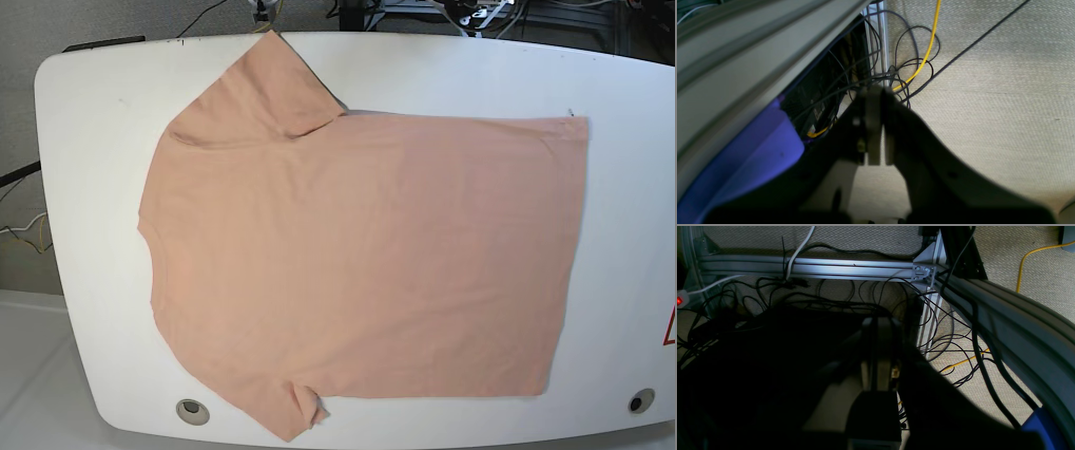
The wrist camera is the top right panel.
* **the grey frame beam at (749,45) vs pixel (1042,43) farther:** pixel (1042,43)
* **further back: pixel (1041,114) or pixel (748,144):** pixel (1041,114)
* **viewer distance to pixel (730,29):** 12.3 centimetres
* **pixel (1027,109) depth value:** 71.7 centimetres
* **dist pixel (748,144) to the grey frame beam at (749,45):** 7.0 centimetres
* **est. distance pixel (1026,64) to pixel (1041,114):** 25.9 centimetres
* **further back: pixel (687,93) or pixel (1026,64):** pixel (1026,64)
